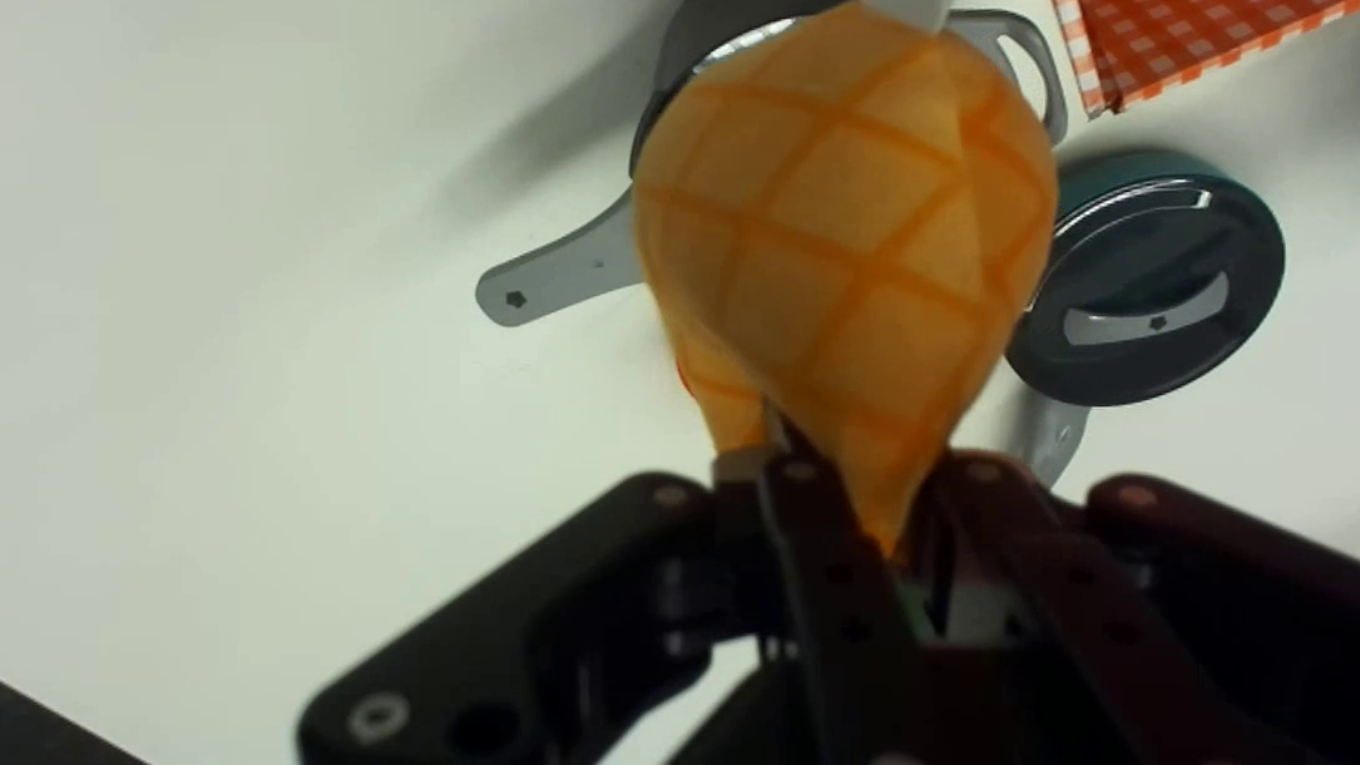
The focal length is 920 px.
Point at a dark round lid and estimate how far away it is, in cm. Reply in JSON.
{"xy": [1165, 271], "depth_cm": 36.9}
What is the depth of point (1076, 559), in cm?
10.0
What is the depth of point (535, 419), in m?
0.445
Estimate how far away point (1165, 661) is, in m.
0.084
